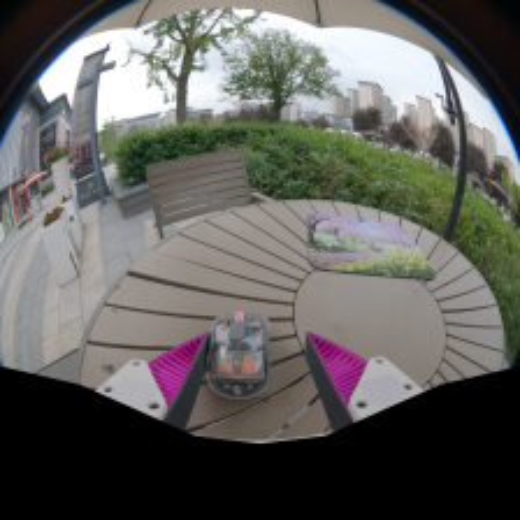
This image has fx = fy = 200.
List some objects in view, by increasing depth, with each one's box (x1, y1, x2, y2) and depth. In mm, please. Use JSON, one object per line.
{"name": "colorful floral placemat", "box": [306, 214, 434, 281], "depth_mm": 368}
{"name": "brown wooden chair", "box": [146, 149, 269, 239], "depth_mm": 859}
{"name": "green tree", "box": [388, 116, 418, 151], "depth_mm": 3743}

